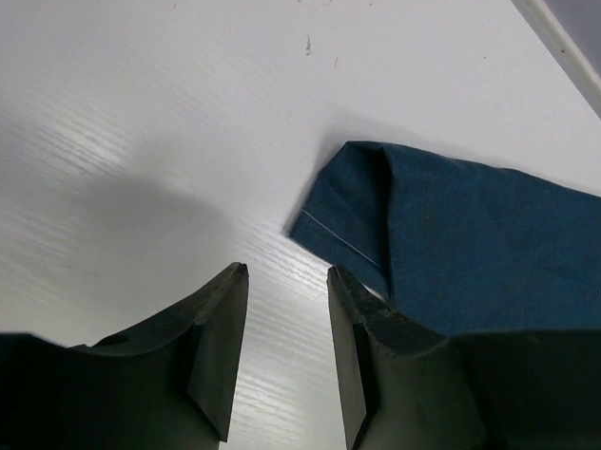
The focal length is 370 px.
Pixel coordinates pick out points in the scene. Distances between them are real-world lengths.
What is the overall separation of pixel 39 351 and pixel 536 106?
358 millimetres

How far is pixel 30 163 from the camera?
165 millimetres

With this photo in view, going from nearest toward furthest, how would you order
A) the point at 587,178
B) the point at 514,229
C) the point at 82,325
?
1. the point at 82,325
2. the point at 514,229
3. the point at 587,178

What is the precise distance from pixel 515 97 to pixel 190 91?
0.809ft

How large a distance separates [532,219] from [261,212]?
23.5cm

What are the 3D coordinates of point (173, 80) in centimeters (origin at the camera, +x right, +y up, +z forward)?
(-6.4, 7.3, 18.8)

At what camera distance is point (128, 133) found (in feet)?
0.59

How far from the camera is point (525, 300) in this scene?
0.31 m

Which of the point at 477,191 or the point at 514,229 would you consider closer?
the point at 477,191

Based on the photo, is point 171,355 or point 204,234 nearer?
point 171,355

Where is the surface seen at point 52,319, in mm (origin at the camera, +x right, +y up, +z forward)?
(-117, -45, 173)

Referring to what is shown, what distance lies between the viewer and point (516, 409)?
0.03 metres

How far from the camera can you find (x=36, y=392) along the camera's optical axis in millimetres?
38

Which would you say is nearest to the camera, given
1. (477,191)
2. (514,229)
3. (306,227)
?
(306,227)

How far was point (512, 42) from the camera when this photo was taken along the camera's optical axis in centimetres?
28.2

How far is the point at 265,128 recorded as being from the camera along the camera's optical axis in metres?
0.21

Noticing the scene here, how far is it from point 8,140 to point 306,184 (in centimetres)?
14.5

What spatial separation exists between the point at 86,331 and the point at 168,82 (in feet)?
0.43

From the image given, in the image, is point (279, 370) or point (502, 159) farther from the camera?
point (502, 159)

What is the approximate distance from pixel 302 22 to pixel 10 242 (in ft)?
0.61

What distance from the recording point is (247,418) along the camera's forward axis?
21.8cm

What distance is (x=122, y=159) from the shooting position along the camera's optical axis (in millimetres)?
181

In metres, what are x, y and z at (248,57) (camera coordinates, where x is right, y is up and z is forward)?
(-0.028, 0.091, 0.203)
